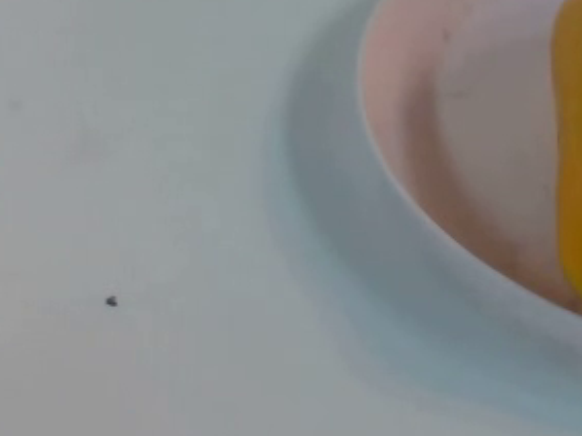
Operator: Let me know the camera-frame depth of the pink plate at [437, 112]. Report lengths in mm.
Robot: 328
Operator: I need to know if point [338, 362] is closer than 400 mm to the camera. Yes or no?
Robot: yes
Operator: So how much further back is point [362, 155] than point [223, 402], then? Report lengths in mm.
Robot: 53
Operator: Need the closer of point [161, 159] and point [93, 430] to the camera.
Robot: point [93, 430]
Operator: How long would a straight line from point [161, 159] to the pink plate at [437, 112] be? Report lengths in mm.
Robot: 74
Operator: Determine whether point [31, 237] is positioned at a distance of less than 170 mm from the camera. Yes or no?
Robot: no
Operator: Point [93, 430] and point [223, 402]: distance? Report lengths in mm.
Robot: 27
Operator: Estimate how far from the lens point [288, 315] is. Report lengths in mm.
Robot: 285
